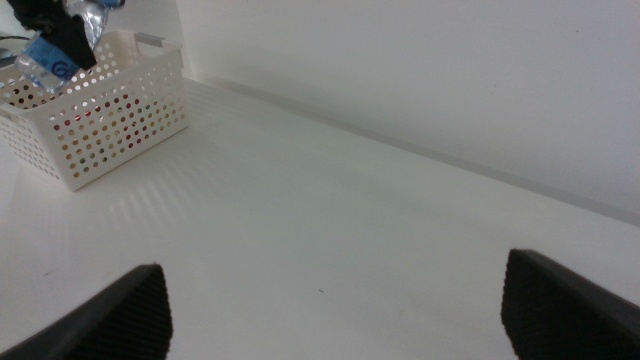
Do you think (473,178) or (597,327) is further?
(473,178)

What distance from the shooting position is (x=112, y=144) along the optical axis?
0.695 meters

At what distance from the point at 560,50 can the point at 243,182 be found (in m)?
0.447

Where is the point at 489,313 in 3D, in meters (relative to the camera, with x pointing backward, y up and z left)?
(-0.477, -0.138, -0.186)

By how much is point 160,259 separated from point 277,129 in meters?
0.333

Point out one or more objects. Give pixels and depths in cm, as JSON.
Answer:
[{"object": "pale wall", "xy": [450, 79], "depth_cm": 64.9}, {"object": "bottle", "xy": [44, 63], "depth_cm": 57.1}, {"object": "white perforated dustbin", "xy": [101, 120], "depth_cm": 66.5}]

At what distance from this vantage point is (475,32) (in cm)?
59.5

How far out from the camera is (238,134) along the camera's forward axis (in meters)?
0.780

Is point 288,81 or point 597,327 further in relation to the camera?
point 288,81

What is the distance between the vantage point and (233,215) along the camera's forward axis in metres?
0.607

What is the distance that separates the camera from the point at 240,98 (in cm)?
89.7

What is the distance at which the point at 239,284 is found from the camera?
0.511 meters

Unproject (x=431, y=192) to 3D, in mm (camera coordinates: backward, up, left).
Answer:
(-641, -14, -169)

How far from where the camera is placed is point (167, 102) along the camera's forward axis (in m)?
0.765

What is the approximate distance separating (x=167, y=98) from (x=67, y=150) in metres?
0.189

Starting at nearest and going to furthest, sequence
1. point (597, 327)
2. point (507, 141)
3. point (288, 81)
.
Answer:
point (597, 327), point (507, 141), point (288, 81)

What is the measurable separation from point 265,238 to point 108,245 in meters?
0.195

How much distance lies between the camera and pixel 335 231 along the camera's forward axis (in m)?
0.579
